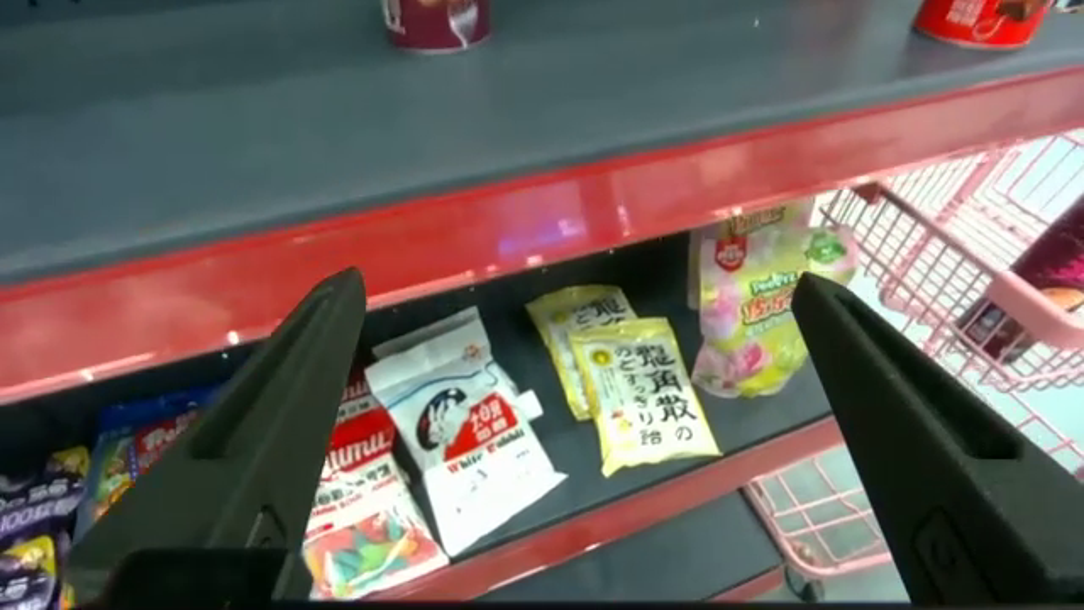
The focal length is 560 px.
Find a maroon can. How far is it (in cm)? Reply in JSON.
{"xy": [442, 33], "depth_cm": 33.0}
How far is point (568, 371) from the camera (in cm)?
66.1
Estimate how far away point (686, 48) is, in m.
0.34
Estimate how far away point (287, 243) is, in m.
0.22
